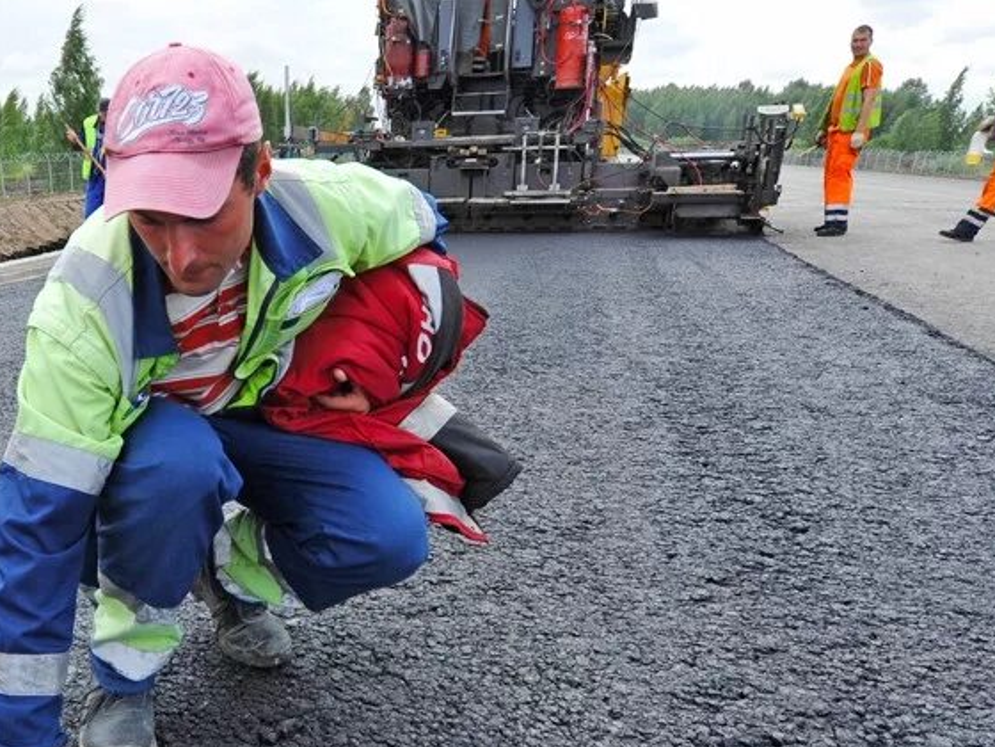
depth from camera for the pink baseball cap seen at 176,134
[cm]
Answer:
around 117.2 cm
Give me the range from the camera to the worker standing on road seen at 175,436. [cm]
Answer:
around 135.2 cm
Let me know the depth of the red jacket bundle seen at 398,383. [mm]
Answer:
around 1556 mm
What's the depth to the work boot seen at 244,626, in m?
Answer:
around 1.651 m
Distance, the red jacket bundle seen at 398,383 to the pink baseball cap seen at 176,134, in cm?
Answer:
around 53.1 cm
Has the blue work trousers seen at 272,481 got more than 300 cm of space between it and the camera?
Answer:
nope
